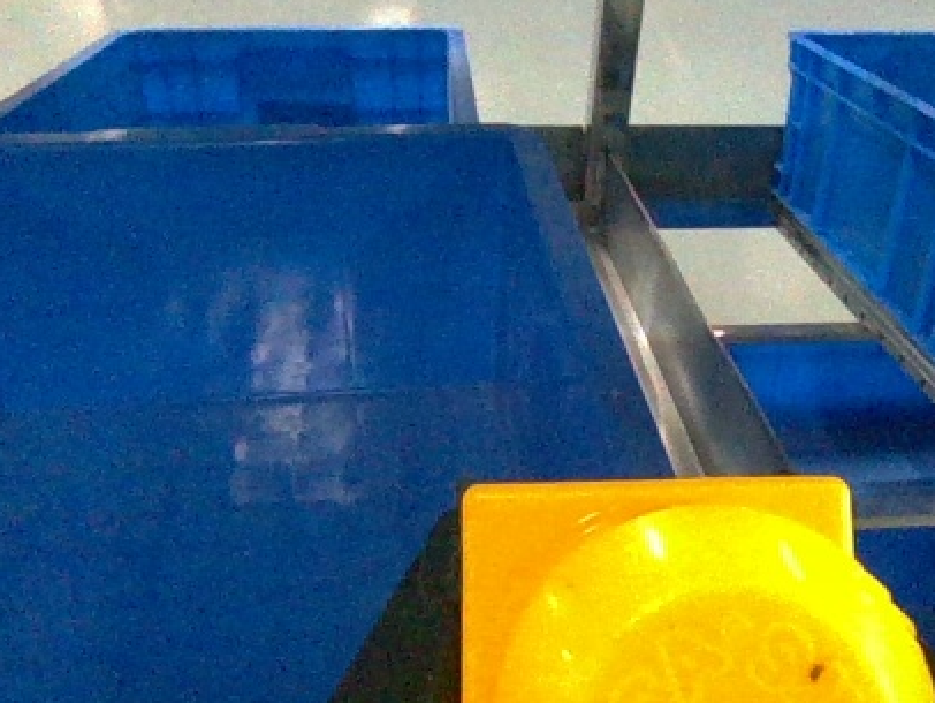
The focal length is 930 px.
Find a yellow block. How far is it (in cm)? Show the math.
Location: (698, 692)
Edges: (464, 674), (926, 674)
Size in the image = 926 - 464 = 462 px
True size ≈ 3.2 cm
Distance from the camera = focal length · true size / size in the image = 930 · 3.2 / 462 = 6.4 cm
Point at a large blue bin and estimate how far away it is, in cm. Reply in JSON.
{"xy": [146, 77], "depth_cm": 90.5}
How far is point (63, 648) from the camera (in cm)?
42.3
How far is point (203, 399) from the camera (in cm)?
56.7
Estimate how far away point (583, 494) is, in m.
0.076
